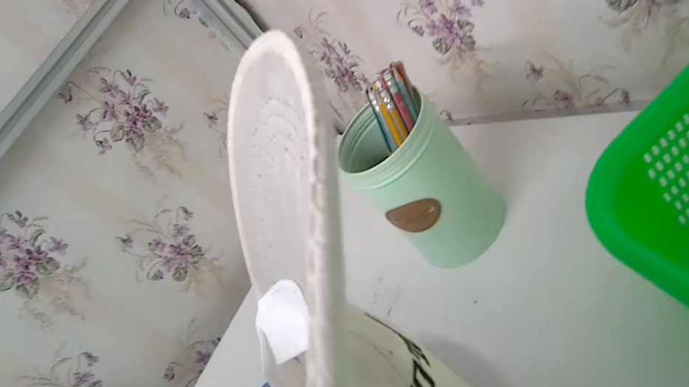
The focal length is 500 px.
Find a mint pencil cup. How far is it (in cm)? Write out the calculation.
Location: (425, 184)
Opposite edges: (364, 107), (475, 257)
Size in the image = sqrt((475 - 364)^2 + (257 - 107)^2) = 187 px
Real size: about 18.3 cm
Depth = focal length * real size / size in the image = 500 * 18.3 / 187 = 48.9 cm
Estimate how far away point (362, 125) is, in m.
0.516
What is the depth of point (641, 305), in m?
0.380
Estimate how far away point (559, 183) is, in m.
0.496
